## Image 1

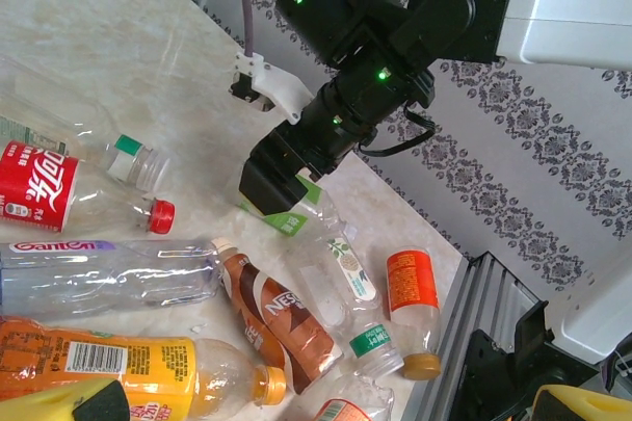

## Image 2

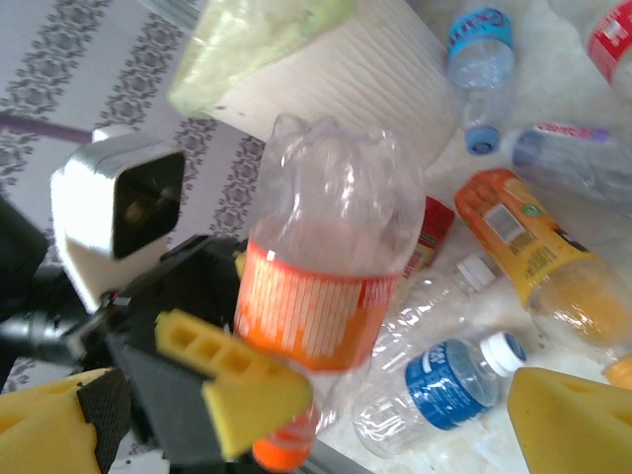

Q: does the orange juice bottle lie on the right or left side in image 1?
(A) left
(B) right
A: (A)
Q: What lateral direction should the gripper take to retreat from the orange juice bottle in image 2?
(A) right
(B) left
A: (B)
